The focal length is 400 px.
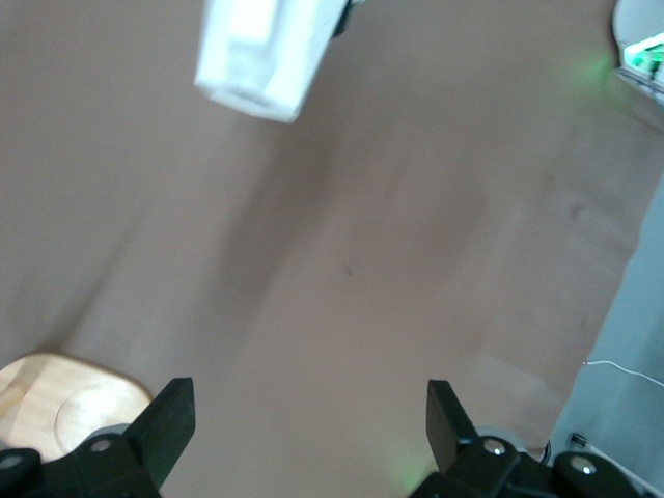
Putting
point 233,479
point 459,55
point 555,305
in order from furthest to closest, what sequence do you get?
point 555,305 → point 459,55 → point 233,479

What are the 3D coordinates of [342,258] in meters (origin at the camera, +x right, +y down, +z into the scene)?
(0.012, 0.009, 0.649)

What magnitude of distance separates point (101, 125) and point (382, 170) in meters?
0.419

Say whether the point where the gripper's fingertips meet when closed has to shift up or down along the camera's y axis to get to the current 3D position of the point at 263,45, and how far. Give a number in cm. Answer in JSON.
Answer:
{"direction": "up", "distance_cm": 22.6}

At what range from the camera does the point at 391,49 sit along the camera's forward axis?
0.649 metres

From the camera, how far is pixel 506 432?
73.9 centimetres

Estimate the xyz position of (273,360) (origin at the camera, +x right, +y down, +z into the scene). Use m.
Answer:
(-0.097, 0.168, 0.632)

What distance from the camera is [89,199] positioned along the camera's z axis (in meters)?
0.560

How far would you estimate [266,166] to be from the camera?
614 millimetres

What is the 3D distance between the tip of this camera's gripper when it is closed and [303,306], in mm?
476

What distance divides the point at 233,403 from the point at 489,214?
53.0cm

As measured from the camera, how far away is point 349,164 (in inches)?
25.33

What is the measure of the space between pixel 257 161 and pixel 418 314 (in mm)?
364

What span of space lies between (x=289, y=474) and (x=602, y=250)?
70.1 centimetres

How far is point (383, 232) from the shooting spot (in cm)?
66.2

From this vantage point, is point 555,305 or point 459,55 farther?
point 555,305

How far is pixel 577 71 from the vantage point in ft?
2.405

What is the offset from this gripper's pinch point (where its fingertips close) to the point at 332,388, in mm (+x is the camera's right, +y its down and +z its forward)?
(6, 159, 493)

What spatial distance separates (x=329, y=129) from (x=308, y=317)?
30.0cm

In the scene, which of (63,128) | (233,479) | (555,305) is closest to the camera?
(63,128)

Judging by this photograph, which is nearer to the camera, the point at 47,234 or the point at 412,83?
the point at 47,234

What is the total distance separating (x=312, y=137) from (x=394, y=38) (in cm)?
21.4

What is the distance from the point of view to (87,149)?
1.825 ft

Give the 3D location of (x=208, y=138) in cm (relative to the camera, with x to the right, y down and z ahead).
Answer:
(-18.8, -17.0, 59.2)

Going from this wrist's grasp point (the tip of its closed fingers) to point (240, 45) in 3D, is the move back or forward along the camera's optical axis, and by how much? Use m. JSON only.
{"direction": "forward", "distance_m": 0.152}

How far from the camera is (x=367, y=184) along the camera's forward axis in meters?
0.652
